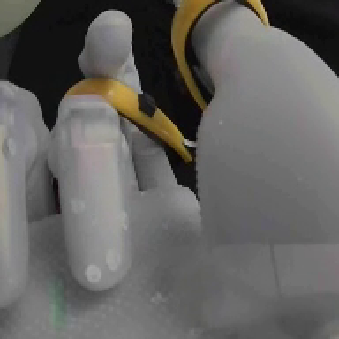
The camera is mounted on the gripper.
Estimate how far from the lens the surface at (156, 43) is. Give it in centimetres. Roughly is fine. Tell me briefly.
The surface at (156, 43) sits about 67 cm away.
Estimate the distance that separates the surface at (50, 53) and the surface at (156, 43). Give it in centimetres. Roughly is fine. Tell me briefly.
They're about 32 cm apart.
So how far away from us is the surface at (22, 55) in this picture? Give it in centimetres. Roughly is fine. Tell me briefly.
I'd say 59 cm.
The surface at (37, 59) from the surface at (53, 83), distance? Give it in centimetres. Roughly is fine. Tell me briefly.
roughly 8 cm
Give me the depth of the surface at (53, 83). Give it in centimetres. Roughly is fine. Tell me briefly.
Roughly 61 cm from the viewpoint.
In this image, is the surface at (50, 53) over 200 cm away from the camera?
no
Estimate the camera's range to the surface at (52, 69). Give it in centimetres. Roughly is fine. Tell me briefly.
Roughly 61 cm.
